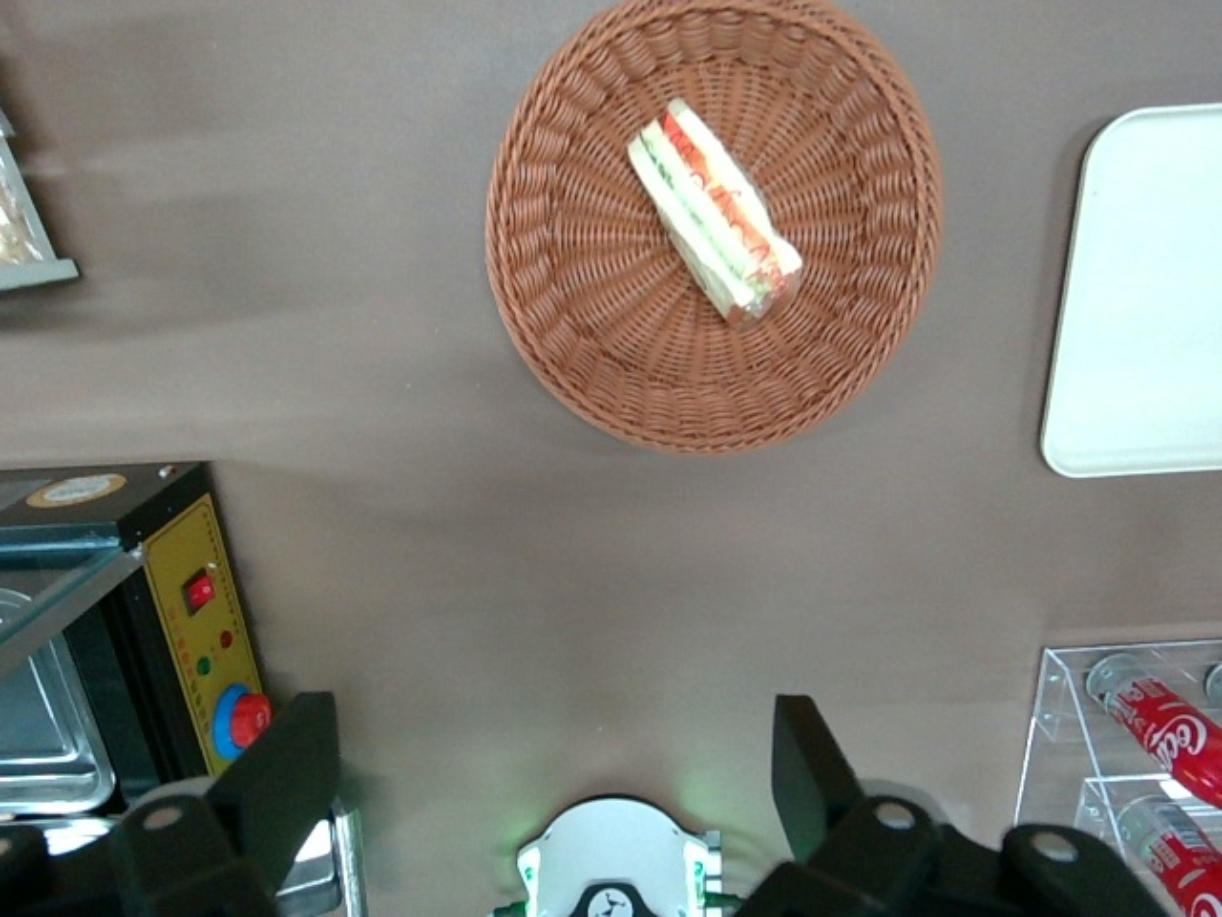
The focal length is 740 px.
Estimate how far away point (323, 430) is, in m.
0.583
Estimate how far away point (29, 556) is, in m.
0.478
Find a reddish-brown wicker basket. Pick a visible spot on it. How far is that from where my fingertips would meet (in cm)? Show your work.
Where the fingertips would meet: at (561, 705), depth: about 16.3 cm
Reddish-brown wicker basket: at (812, 106), depth: about 49.0 cm
Forward = object depth - fingertip depth = 49.0 - 16.3 = 32.7 cm
Right of the fingertips: about 14.3 cm
Down from the fingertips: about -29.3 cm
Distance = sqrt(forward^2 + right^2 + down^2) = sqrt(32.7^2 + 14.3^2 + (-29.3)^2) = 46.2 cm
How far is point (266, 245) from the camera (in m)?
0.533
